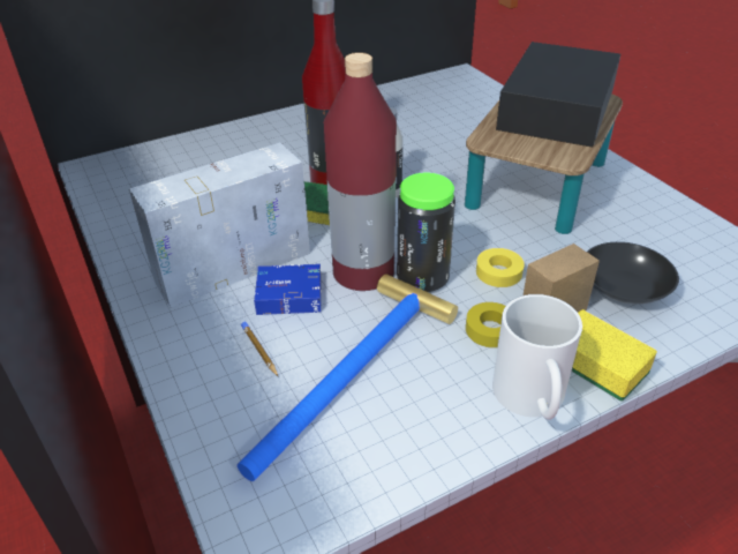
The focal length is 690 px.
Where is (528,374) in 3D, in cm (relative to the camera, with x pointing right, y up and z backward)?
(17.0, -10.4, -73.3)

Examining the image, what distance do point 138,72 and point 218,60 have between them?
0.472 feet

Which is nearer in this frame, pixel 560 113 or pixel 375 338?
pixel 375 338

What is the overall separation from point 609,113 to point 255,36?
0.642 m

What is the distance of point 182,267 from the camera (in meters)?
0.897

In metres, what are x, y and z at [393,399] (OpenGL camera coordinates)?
(0.029, -0.142, -0.796)

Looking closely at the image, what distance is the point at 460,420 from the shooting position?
77.2cm

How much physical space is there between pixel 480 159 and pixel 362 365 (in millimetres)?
395

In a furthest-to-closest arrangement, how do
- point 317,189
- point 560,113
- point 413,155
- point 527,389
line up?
point 413,155
point 317,189
point 560,113
point 527,389

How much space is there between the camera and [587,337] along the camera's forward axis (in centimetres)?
81.6

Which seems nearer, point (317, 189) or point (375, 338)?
point (375, 338)

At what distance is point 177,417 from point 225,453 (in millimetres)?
80

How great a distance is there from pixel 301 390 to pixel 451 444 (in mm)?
186

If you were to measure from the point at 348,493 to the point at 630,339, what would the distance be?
1.235 feet

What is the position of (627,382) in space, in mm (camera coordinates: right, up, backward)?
(289, -118, -768)

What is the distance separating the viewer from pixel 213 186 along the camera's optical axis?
867 millimetres

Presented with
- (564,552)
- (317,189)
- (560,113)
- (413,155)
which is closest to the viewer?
(560,113)

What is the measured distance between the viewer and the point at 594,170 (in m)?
1.179

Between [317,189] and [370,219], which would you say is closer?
[370,219]

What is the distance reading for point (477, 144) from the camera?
1.016 m

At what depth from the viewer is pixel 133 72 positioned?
47.01 inches

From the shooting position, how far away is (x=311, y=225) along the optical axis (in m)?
1.065

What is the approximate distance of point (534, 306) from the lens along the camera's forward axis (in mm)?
774
